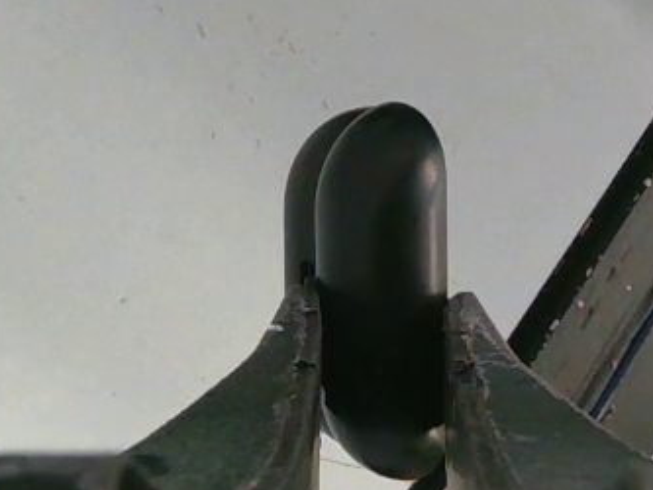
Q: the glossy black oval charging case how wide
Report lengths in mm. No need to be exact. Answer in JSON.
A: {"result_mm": 21}
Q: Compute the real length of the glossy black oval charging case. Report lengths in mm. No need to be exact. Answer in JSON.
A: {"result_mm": 62}
